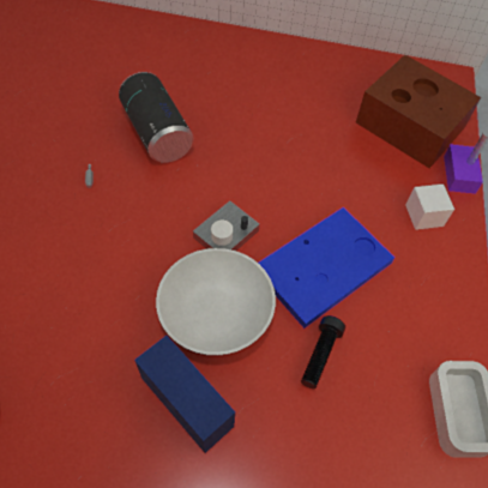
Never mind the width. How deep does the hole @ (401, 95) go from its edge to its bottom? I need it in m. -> 0.014
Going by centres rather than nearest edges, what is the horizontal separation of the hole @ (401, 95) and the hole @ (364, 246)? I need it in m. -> 0.244
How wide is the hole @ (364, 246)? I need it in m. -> 0.029
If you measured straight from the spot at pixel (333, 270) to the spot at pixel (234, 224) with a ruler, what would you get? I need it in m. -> 0.142
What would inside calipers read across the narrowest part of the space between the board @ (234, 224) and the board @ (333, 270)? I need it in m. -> 0.036
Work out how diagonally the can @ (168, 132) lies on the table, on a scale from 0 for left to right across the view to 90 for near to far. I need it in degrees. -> 63
